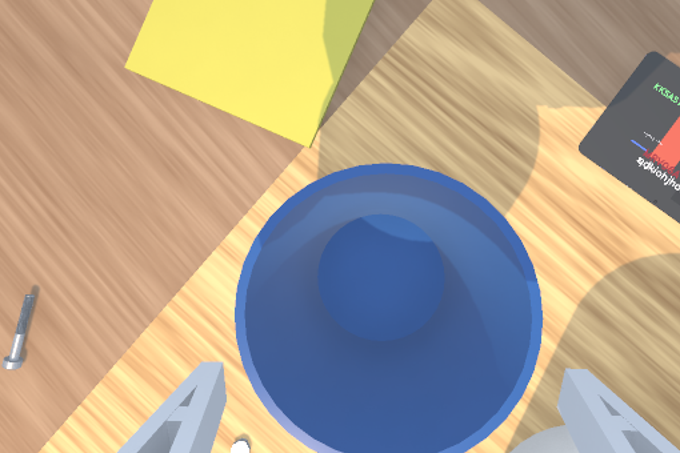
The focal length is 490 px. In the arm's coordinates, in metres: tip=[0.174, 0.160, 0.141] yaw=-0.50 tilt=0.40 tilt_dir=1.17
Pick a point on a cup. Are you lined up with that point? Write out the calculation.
Cup: at (388, 317)
Where the gripper would land: (381, 295)
Offset right in the image ≈ 0.004 m
Offset up in the image ≈ -0.009 m
Image right, in the arm's axes = (cos(yaw), sin(yaw)) = (cos(-0.50), sin(-0.50)) = (0.878, -0.479)
Image up, in the arm's axes = (-sin(yaw), cos(yaw)) = (0.479, 0.878)
Move = offset right × image right + offset up × image up = 0.004 × (0.878, -0.479) + (-0.009) × (0.479, 0.878) = (-0.001, -0.010) m
New position = tip + move = (0.174, 0.160) + (-0.001, -0.010) = (0.173, 0.150) m
Length of the move = √((-0.001)² + (-0.010)²) = 0.010 m
Lined up (within 0.02 m)? 0.010 < 0.02, so yes
